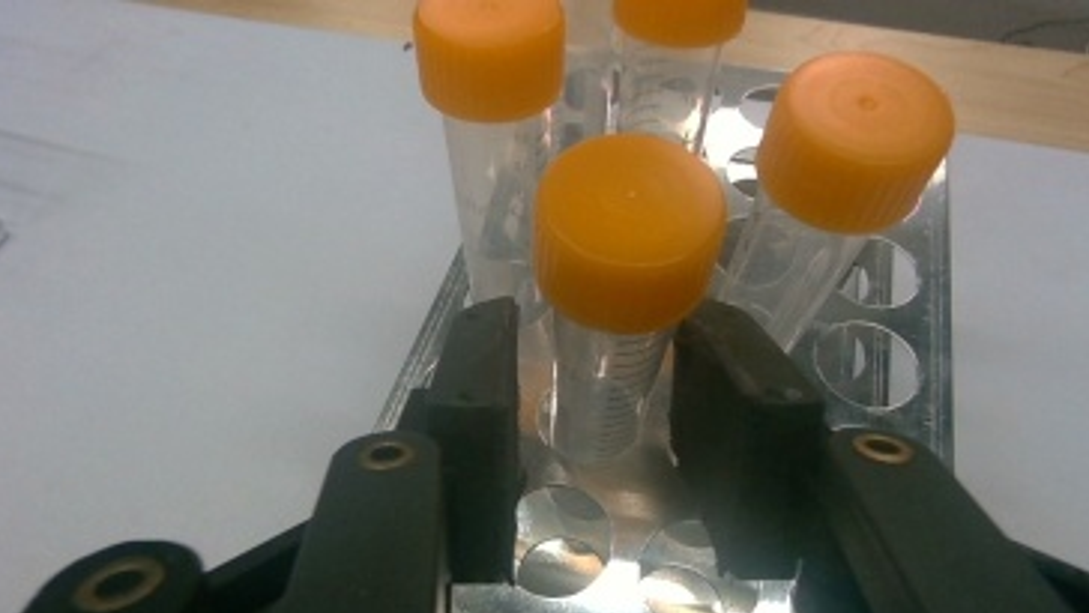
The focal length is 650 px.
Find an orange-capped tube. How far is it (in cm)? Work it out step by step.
Location: (860, 124)
Opposite edges: (757, 155), (887, 229)
Apparent span = √((887 − 757)² + (229 − 155)²) = 150 px
Physical span ≈ 1.8 cm
Depth = focal length × physical span / apparent span = 650 × 1.8 / 150 = 7.8 cm
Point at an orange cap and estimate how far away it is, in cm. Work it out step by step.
Location: (486, 40)
Opposite edges: (420, 61), (563, 61)
Apparent span = 563 − 420 = 143 px
Physical span ≈ 2.0 cm
Depth = focal length × physical span / apparent span = 650 × 2.0 / 143 = 9.1 cm
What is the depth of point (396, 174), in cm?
26.1
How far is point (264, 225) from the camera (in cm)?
25.0
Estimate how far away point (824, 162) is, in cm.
7.5
